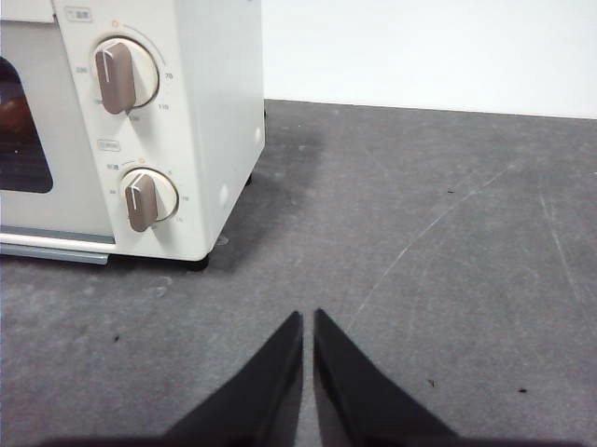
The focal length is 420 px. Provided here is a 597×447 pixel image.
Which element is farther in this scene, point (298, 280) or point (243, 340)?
point (298, 280)

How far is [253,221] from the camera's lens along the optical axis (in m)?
0.388

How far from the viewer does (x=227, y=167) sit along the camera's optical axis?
318 millimetres

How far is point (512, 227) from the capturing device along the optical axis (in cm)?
39.6

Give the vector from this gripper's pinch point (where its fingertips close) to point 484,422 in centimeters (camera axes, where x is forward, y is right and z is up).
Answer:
(10.6, 9.6, -7.9)

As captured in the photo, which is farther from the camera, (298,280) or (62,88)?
(298,280)

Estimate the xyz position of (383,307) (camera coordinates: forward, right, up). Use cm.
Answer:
(30.0, 5.6, -6.1)

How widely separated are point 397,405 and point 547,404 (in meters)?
0.219

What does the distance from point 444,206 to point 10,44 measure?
36.7 cm

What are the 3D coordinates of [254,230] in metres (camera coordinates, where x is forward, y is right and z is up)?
(0.375, -0.046, -0.007)

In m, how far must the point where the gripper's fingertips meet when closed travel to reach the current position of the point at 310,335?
0.158

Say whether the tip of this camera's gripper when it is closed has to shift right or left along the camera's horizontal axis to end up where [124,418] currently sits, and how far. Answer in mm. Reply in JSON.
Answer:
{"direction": "left", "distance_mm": 96}

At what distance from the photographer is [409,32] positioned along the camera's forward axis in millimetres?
622

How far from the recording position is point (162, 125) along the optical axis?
24.0cm

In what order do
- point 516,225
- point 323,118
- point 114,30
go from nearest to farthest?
point 114,30, point 516,225, point 323,118

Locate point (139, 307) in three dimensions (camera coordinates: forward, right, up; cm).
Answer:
(29.1, -11.4, -5.9)

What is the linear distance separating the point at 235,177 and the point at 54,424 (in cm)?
20.5

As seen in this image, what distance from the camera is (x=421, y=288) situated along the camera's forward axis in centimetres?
31.9

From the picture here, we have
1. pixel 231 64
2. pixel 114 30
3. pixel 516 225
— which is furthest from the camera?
pixel 516 225

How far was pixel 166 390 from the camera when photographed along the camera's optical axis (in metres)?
0.238

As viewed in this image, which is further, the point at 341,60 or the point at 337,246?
the point at 341,60

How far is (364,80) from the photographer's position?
2.193 ft

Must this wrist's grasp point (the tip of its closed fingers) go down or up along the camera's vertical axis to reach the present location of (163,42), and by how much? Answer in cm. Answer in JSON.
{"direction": "up", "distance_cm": 12.2}

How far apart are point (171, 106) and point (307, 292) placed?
0.158 m

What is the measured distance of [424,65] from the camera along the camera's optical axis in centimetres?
64.7

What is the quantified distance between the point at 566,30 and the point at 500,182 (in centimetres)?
30.2

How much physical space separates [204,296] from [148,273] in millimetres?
53
